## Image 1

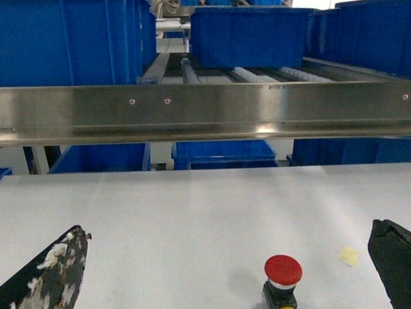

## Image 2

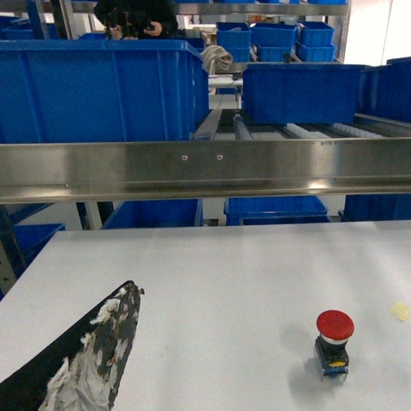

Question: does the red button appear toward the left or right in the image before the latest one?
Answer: right

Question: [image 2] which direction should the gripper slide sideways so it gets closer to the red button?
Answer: right

